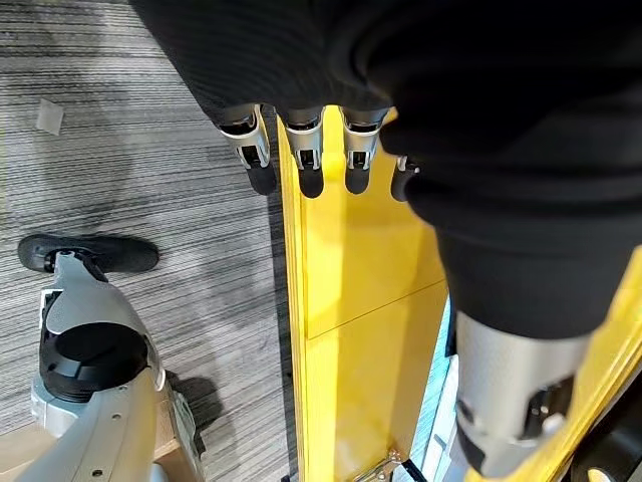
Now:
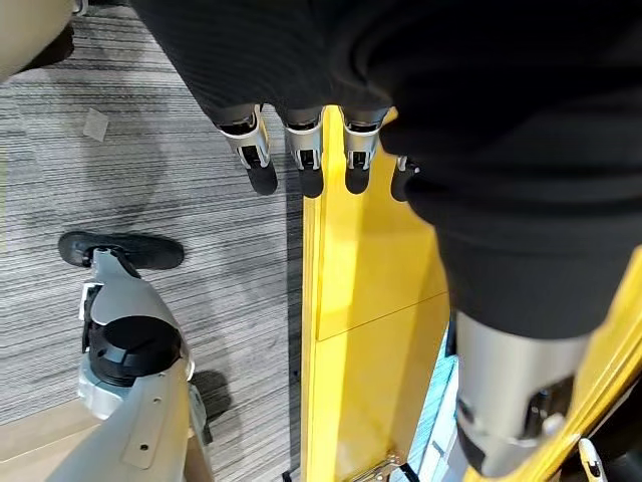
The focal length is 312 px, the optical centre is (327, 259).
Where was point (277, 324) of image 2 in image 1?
[266, 325]
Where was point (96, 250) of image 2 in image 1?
[59, 253]
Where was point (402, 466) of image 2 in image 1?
[404, 463]
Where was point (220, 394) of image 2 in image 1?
[209, 401]
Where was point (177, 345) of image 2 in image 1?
[141, 354]
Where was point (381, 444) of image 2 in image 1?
[382, 441]
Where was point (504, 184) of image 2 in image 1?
on the gripper
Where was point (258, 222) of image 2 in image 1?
[237, 217]
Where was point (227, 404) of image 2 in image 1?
[218, 411]
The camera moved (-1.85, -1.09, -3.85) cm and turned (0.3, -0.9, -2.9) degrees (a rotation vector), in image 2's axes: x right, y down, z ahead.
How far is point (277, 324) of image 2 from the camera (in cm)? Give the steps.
Match in image 1: (266, 325)
Lens distortion: small
Corrected for the turn = (266, 325) rotated by (-0.3, 0.9, 2.9) degrees = (268, 323)
Shift in x = 268 − 277 = -9 px, too small to triangulate
Depth by eye ≈ 86.7 cm
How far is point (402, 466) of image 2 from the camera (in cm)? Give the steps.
Match in image 1: (404, 463)
Lens distortion: small
Corrected for the turn = (404, 463) rotated by (-0.3, 0.9, 2.9) degrees = (399, 470)
Shift in y = 470 − 466 = 4 px, too small to triangulate
Depth by eye ≈ 114.1 cm
